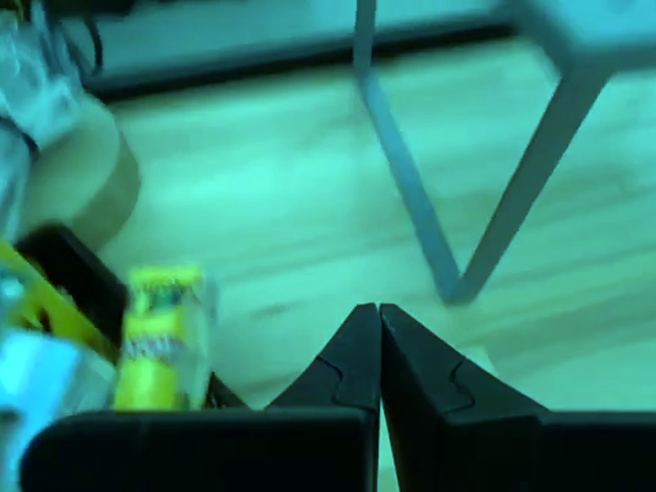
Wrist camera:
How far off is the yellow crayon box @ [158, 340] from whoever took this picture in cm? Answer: 14.4 centimetres
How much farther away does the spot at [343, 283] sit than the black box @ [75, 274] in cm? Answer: 4.5 centimetres
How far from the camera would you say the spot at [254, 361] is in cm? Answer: 22.7 centimetres
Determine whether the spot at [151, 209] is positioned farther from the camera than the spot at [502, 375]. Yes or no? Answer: yes
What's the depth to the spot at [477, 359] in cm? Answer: 22.5 centimetres
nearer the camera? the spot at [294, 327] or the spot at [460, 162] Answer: the spot at [294, 327]
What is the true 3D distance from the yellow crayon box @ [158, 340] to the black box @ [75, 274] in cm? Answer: 9.1 centimetres
